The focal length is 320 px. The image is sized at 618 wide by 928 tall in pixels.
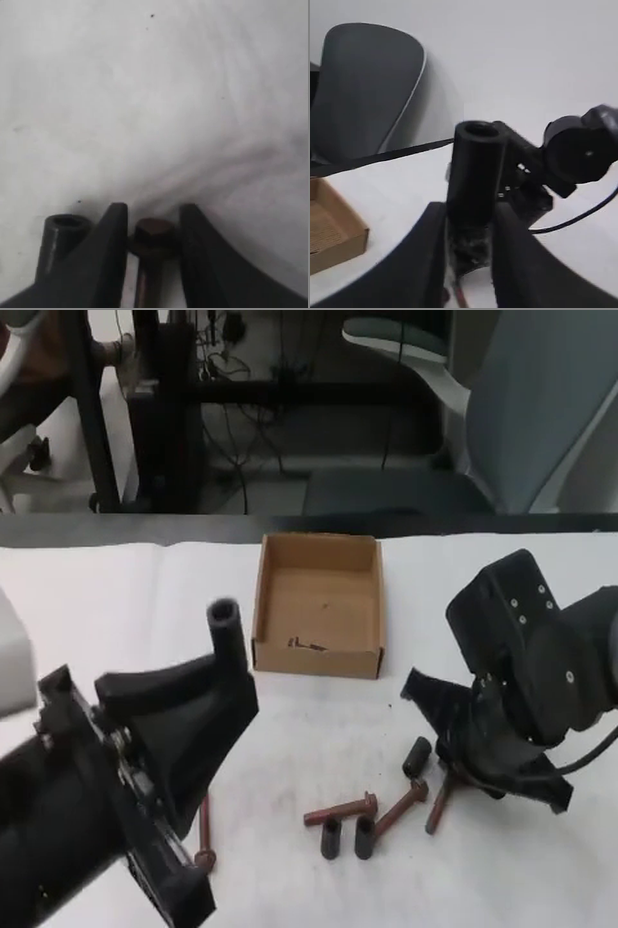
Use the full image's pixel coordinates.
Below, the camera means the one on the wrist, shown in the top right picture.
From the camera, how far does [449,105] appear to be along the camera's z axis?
966 mm

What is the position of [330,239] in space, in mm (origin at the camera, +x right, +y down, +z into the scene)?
(-187, 119, 453)

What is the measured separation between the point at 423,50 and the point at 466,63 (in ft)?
0.483

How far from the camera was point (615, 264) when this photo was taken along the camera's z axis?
0.544 meters

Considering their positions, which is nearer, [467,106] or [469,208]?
[469,208]

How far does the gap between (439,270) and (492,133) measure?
0.151 feet

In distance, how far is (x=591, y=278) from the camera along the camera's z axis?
1.635 feet

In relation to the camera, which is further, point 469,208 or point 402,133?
point 402,133

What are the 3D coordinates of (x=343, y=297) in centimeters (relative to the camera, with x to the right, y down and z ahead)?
(-2.3, 2.7, 6.1)

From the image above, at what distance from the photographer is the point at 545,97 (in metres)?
0.761

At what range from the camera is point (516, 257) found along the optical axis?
0.265 ft

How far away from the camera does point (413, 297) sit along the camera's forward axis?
0.062m

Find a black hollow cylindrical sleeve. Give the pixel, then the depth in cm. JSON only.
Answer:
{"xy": [477, 170], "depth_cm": 10.3}

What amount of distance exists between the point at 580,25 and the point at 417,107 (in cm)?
57.7

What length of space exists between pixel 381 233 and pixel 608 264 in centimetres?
37.5

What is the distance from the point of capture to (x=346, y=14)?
3.929 ft

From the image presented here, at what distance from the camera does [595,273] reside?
0.511 m

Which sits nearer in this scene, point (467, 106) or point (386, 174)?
point (386, 174)
